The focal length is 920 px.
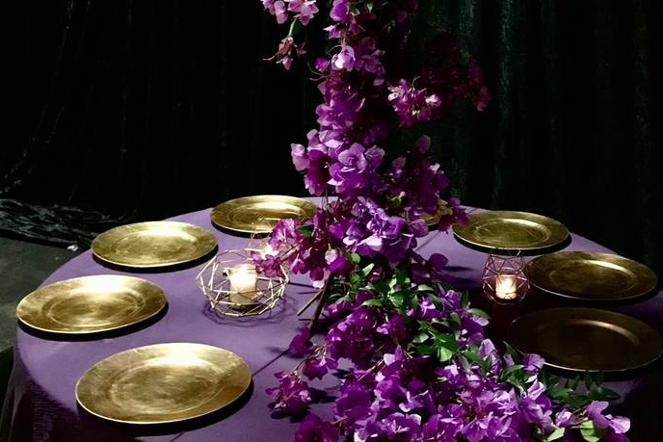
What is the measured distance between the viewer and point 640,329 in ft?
5.07

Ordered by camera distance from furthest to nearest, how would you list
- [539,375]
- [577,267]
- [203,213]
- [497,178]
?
[497,178] > [203,213] > [577,267] > [539,375]

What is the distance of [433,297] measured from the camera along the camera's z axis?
4.14 ft

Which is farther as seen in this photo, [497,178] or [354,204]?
[497,178]

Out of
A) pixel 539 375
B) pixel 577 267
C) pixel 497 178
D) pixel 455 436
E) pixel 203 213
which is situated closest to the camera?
pixel 455 436

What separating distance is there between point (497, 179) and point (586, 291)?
3.79 feet

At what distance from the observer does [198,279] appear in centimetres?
177

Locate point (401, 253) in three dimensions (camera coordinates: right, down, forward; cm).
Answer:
(9, 4, 121)

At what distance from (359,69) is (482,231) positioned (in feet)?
2.80

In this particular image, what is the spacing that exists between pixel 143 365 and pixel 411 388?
47 cm

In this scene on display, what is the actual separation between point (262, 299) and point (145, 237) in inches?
17.0

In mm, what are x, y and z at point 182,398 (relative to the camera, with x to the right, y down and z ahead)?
(-220, 262, 1365)

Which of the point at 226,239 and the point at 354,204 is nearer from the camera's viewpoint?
the point at 354,204

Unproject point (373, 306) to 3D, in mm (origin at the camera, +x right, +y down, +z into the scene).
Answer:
(58, 119, 1267)

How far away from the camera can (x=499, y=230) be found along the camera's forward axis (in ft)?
6.63

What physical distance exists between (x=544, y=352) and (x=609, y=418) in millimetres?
287

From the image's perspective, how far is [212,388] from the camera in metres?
1.38

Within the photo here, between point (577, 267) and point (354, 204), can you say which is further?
point (577, 267)

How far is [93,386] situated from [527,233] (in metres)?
1.03

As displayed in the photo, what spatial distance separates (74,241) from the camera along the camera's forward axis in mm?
3741

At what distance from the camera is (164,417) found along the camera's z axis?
4.26 ft

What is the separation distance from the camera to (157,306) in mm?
1650

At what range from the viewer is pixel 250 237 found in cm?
201
